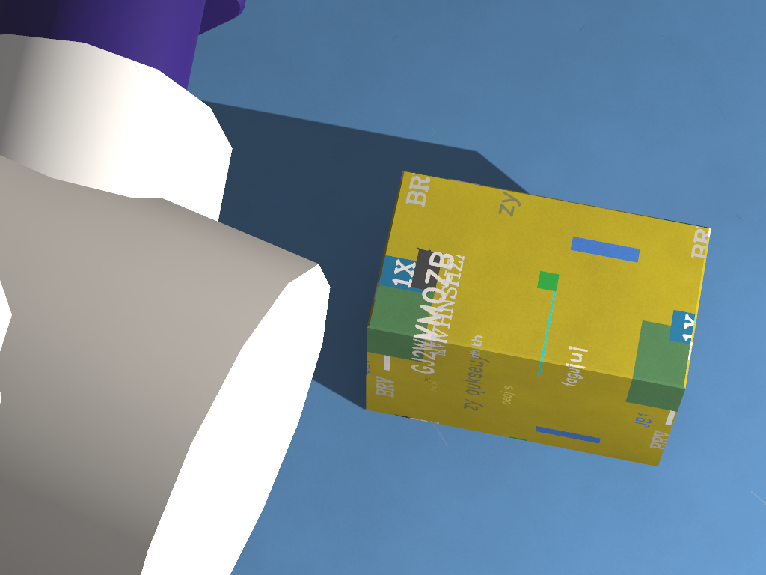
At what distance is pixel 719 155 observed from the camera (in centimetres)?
93.5

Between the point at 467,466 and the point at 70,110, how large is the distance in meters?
0.40

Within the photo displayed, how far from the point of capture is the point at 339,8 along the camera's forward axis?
96.3 centimetres

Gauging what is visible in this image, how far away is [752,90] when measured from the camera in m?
0.95

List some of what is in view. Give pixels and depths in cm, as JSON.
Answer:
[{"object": "box", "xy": [534, 317], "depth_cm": 81.3}]

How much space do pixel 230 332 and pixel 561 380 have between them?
1.182ft

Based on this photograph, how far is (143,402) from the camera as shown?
0.47m

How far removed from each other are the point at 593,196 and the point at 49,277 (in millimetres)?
478

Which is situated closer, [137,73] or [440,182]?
[137,73]

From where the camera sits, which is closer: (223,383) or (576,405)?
(223,383)

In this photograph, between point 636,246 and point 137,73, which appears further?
point 636,246

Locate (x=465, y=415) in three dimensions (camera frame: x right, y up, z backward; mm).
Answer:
(32, -50, -868)

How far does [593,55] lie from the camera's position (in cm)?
95.5

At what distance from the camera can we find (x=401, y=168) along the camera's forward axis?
3.054 ft

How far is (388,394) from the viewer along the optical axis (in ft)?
2.84

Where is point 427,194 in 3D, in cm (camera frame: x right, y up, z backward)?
(1.7, 3.5, -83.4)

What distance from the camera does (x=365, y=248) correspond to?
0.92 meters

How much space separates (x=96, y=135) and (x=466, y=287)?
12.75 inches
